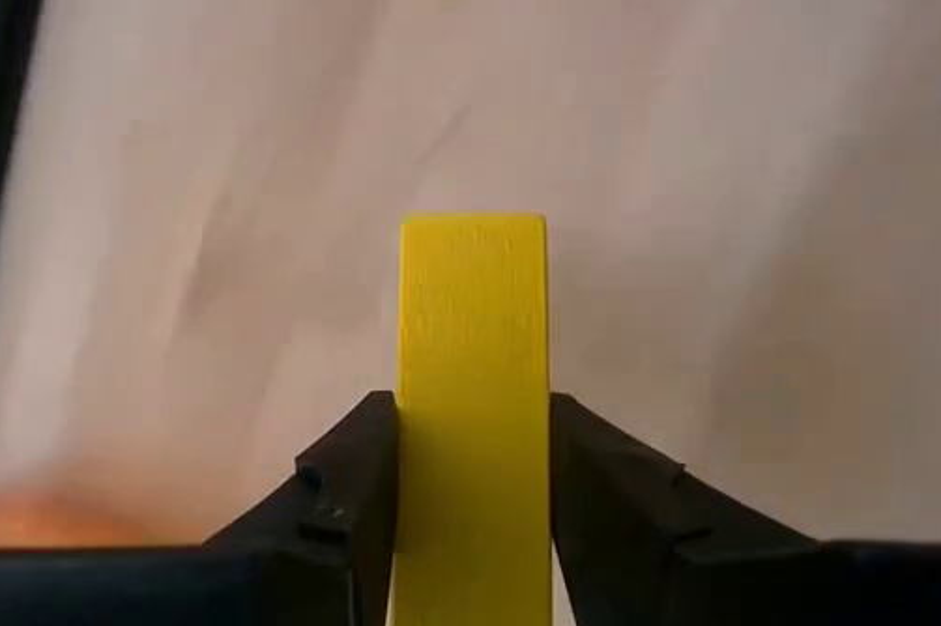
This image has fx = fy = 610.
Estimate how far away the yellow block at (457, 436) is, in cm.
9.2
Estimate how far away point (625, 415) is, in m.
0.187
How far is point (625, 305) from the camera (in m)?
0.185
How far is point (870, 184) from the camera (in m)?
0.162
